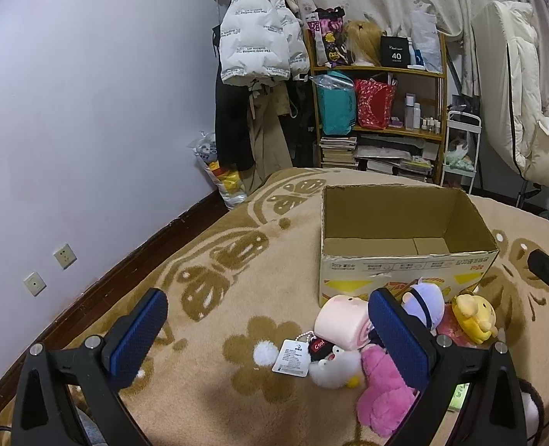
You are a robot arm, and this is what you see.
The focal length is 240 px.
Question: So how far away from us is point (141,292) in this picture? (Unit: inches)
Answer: 14.6 inches, roughly.

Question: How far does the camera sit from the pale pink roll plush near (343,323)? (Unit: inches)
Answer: Maybe 8.8 inches.

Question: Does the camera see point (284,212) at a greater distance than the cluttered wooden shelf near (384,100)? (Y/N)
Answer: N

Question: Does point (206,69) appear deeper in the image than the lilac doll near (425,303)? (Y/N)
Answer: Y

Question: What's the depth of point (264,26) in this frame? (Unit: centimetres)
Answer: Roughly 73.8 centimetres.

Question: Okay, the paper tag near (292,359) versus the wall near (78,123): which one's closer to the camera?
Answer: Closer: the paper tag

